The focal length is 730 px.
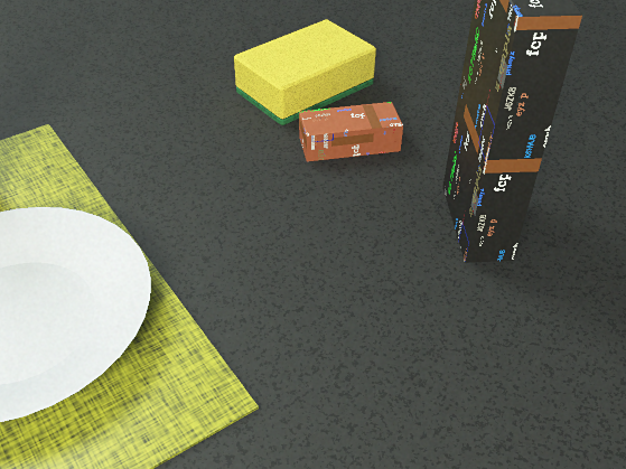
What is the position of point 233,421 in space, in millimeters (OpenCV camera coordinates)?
(-47, 110, 429)

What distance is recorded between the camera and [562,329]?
1.587 ft

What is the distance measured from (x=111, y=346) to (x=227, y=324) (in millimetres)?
78

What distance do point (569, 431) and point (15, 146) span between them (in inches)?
19.17

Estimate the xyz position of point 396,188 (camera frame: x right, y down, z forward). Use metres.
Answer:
(0.067, -0.037, 0.587)

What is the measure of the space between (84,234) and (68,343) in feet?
0.294

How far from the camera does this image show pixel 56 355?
0.456 meters

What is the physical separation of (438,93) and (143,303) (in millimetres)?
364

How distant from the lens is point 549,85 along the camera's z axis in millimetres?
427

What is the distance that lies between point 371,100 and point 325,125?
9.7 cm

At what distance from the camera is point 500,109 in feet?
1.430

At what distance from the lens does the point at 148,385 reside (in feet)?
1.462

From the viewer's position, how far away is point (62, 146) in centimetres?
62.1

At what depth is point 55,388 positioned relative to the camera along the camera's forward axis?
424mm

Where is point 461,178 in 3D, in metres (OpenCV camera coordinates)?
(0.107, -0.040, 0.526)

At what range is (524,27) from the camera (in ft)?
1.312

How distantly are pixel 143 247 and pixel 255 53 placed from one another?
0.229m

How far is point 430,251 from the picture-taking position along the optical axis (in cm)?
53.5
